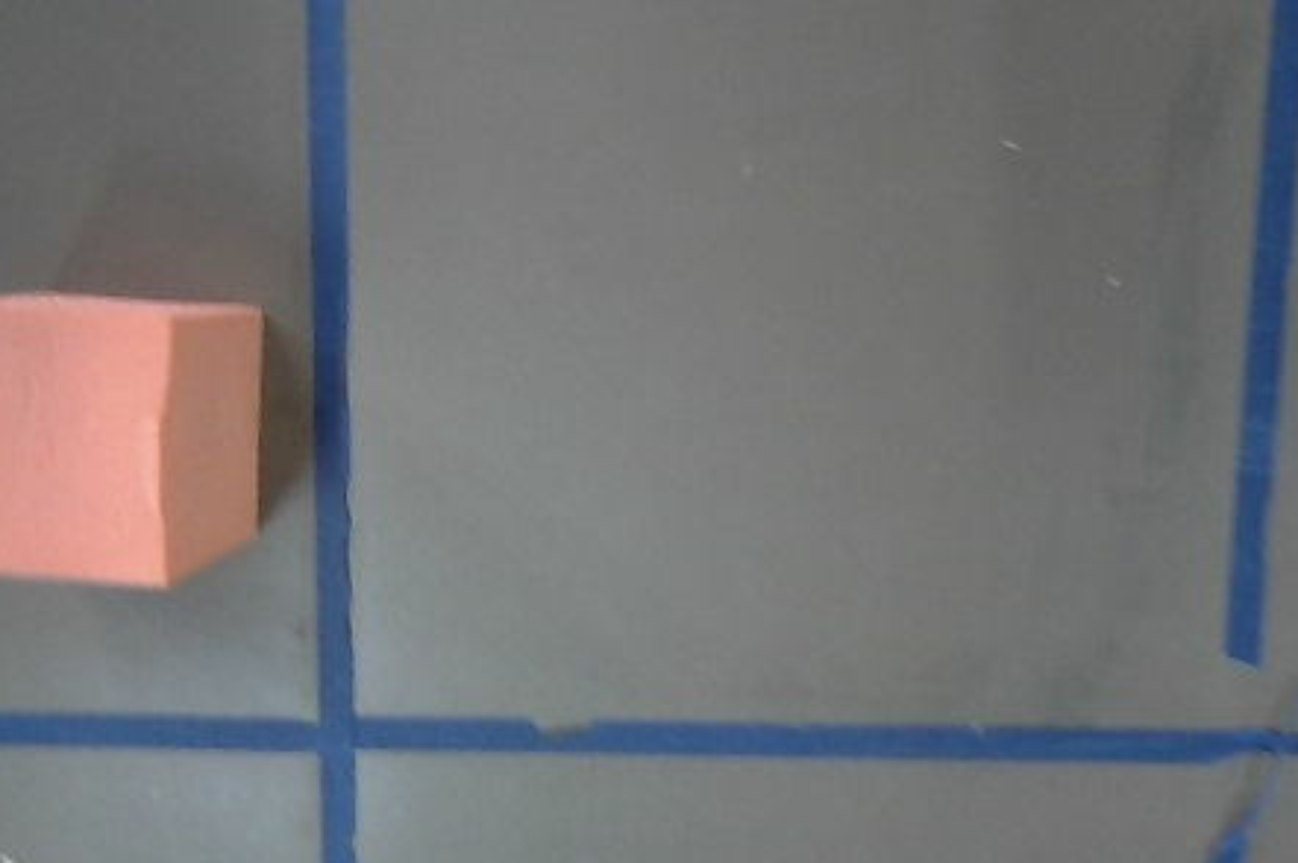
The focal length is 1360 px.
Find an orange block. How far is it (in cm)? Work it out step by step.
Location: (86, 424)
Opposite edges: (80, 581), (88, 296)
Size in pixels = √((88 - 80)² + (581 - 296)²) = 285 px
Real size ≈ 6.4 cm
Distance = focal length · real size / size in pixels = 1360 · 6.4 / 285 = 30.5 cm
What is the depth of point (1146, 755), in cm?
36.8
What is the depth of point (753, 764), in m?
0.372
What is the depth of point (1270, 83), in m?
0.341
